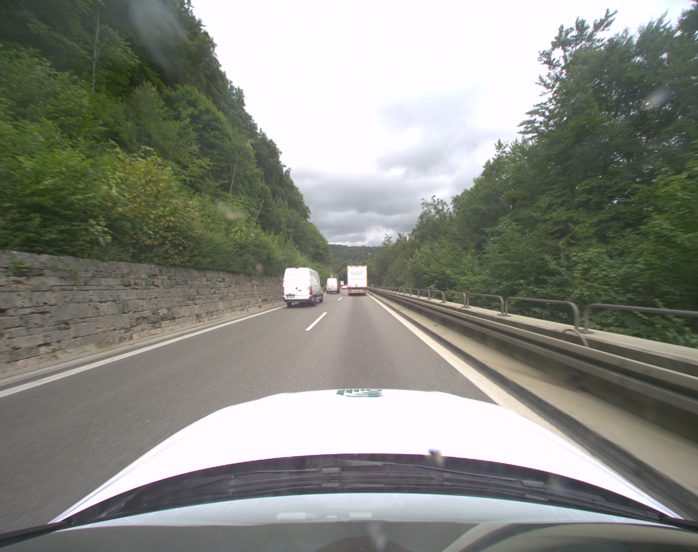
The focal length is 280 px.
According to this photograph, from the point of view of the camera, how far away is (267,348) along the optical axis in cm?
685

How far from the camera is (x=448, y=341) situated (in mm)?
6666

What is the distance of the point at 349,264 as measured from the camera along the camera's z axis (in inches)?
1403

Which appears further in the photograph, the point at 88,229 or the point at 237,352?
the point at 88,229

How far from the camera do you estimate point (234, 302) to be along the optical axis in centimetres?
1504

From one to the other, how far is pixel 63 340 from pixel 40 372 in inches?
45.9

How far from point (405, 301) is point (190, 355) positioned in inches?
465

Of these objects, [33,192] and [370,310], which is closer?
[33,192]

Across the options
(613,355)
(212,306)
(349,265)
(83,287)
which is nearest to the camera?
(613,355)

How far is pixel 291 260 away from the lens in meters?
29.7

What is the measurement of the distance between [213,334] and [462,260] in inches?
870

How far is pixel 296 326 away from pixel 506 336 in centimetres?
719

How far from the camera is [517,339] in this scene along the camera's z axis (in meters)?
4.78

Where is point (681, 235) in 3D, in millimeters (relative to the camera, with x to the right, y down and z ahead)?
(8584, -1027, 7073)

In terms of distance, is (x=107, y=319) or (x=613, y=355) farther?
(x=107, y=319)

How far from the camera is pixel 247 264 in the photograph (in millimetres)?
17939

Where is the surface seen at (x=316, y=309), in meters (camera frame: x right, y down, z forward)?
(-1.94, 2.05, 17.22)

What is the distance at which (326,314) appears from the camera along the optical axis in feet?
47.3

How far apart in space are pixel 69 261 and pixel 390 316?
10753mm

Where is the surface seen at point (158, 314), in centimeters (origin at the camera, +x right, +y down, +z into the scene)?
(-624, 127, 939)

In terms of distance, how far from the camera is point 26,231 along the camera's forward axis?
6.55 metres

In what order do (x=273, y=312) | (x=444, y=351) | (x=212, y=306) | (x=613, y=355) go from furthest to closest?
(x=273, y=312) → (x=212, y=306) → (x=444, y=351) → (x=613, y=355)

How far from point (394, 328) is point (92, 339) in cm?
819
